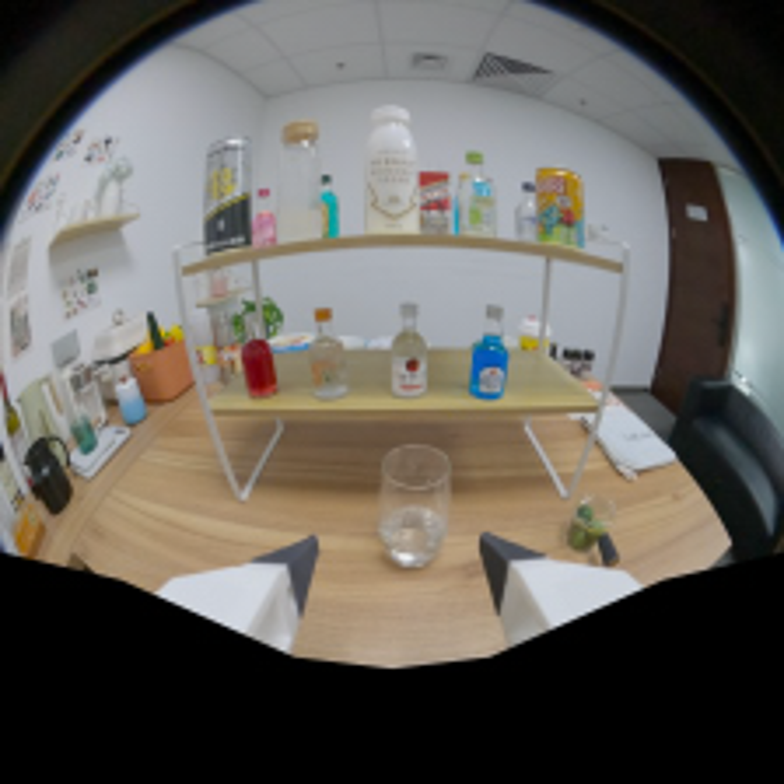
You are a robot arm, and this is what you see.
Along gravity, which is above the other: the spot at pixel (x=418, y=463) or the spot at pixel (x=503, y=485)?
The spot at pixel (x=418, y=463)
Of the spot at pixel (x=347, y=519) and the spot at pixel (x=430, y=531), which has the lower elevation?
The spot at pixel (x=347, y=519)
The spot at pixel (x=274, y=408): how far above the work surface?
Approximately 15.8 centimetres
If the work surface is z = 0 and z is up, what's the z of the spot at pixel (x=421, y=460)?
Approximately 11.9 centimetres
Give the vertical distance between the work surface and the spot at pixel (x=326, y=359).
Approximately 20.7 centimetres
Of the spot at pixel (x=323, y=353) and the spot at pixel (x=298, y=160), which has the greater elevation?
The spot at pixel (x=298, y=160)
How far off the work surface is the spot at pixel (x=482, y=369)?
Approximately 19.5 centimetres
